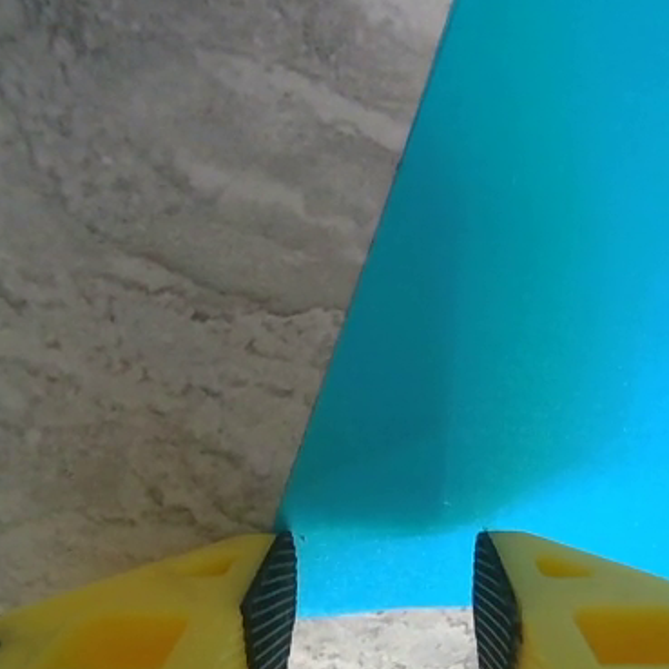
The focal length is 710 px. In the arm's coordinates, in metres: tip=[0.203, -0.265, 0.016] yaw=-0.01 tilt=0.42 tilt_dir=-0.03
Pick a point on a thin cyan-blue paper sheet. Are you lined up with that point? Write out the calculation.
Thin cyan-blue paper sheet: pixel (662, 214)
Spot straight below the gripper: (365, 542)
Gap right in the image: about 0.042 m
Gap up in the image: about 0.042 m
Image right, in the arm's axes = (cos(yaw), sin(yaw)) = (cos(-0.01), sin(-0.01)) = (1.000, -0.010)
Image up, in the arm's axes = (-sin(yaw), cos(yaw)) = (0.010, 1.000)
Move = gap right * image right + gap up * image up = 0.042 * (1.000, -0.010) + 0.042 * (0.010, 1.000) = (0.042, 0.042) m
New position = tip + move = (0.203, -0.265) + (0.042, 0.042) = (0.245, -0.223) m
Length of the move = sqrt(0.042^2 + 0.042^2) = 0.059 m
Lined up (within 0.02 m)? 0.059 >= 0.02, so no
